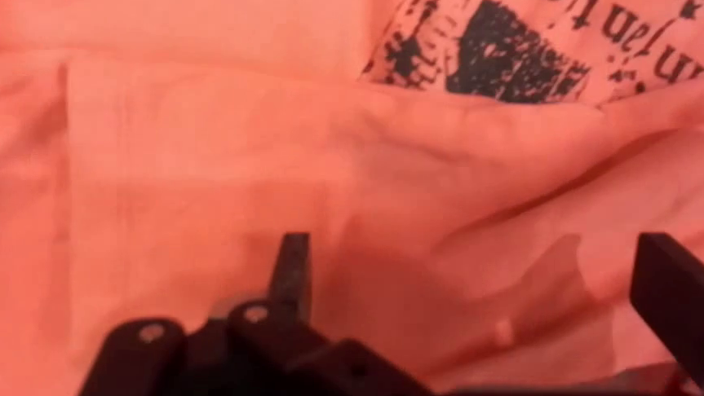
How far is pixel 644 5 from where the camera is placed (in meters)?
0.190

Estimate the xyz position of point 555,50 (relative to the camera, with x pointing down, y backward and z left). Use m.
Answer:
(-0.048, -0.194, -0.067)

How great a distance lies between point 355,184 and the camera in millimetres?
209

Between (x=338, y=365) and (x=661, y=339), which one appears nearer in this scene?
(x=338, y=365)

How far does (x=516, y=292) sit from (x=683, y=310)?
0.214ft

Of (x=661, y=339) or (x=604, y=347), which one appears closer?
(x=661, y=339)

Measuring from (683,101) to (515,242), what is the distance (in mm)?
77

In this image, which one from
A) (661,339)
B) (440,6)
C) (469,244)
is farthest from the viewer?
(469,244)

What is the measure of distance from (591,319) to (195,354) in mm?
133

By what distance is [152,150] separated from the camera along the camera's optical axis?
20.2 centimetres

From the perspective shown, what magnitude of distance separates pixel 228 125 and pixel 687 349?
5.74 inches

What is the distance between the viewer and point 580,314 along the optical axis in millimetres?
196

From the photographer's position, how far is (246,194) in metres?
0.209

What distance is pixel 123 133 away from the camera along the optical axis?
19.8 cm

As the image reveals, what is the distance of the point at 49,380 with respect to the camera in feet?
0.699

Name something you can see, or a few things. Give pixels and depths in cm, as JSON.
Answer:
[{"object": "sweatshirt", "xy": [319, 141], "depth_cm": 20.4}]

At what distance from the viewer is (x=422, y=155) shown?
203 mm

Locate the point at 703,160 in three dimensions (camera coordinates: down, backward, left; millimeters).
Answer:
(-12, -194, -114)
